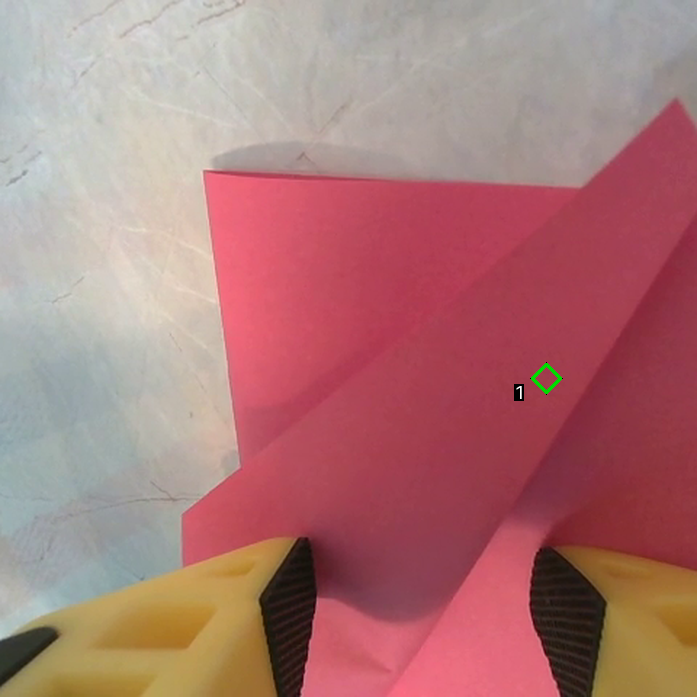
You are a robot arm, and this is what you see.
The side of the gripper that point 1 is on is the right.
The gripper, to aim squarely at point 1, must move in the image up.
